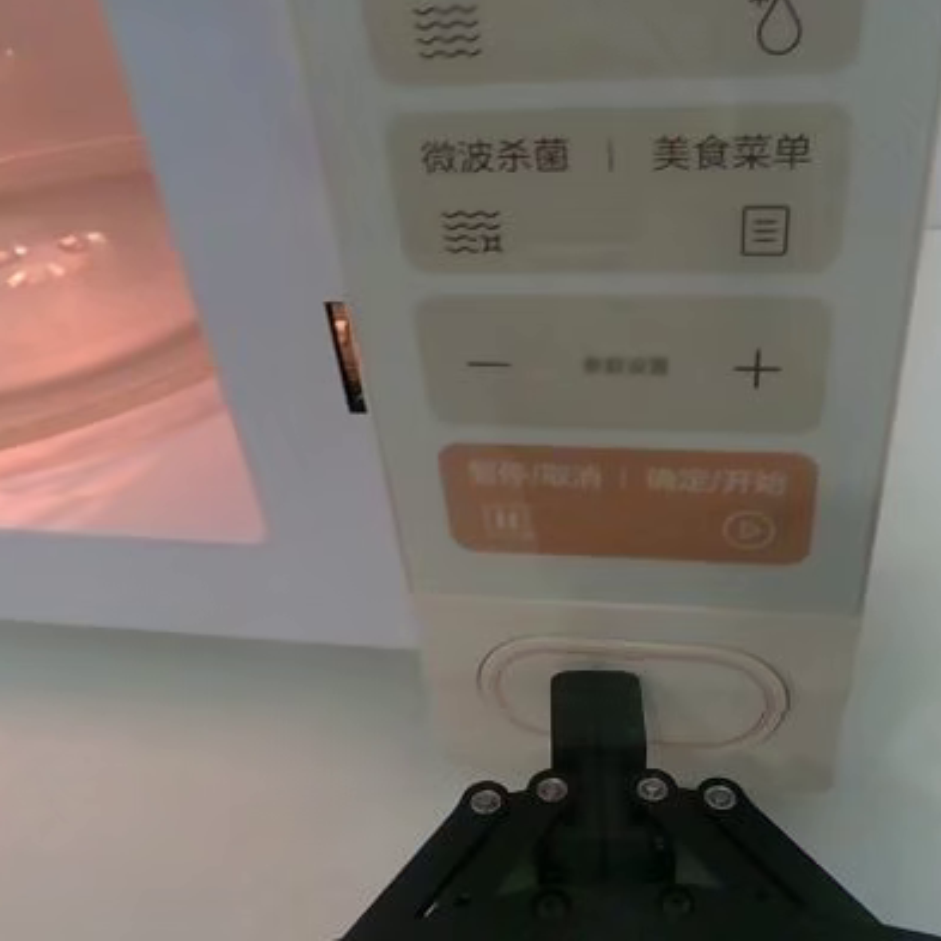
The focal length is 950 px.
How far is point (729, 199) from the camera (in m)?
0.121
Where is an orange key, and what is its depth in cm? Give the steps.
Location: (623, 506)
Edge pixels: (444, 496), (818, 511)
Apparent span = sqrt((818 - 444)^2 + (511 - 496)^2) = 374 px
Actual span: about 6.0 cm
Distance from the camera = focal length * actual span / apparent span = 950 * 6.0 / 374 = 15.2 cm
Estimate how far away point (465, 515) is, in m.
0.158
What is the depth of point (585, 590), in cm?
16.3
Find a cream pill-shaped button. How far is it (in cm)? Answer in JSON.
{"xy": [705, 683], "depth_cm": 17.2}
